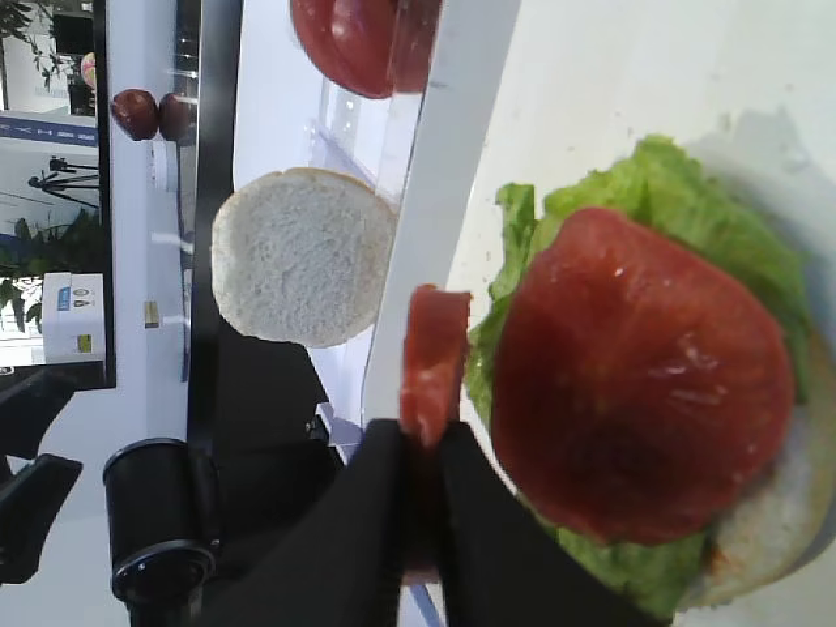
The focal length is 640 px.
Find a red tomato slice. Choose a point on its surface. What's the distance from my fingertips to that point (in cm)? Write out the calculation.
Where the fingertips would meet: at (420, 470), depth ≈ 11.9 cm
Red tomato slice: at (643, 378), depth ≈ 12.8 cm
Ahead = object depth − fingertip depth = 12.8 − 11.9 = 0.9 cm
Right of the fingertips ≈ 4.4 cm
Down from the fingertips ≈ -1.6 cm
Distance = √(ahead² + right² + down²) = √(0.9² + 4.4² + (-1.6)²) = 4.8 cm
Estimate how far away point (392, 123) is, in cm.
31.2
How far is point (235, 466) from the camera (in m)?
0.467
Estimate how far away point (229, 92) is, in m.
0.685
